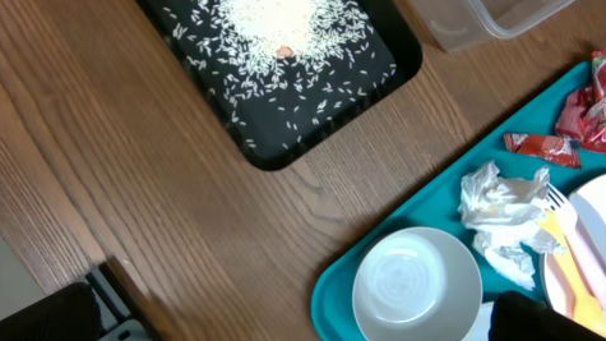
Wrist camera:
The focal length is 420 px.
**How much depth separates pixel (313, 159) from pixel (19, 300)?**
27.8 inches

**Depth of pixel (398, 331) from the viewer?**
15.8 inches

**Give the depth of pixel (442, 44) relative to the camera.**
16.1 inches

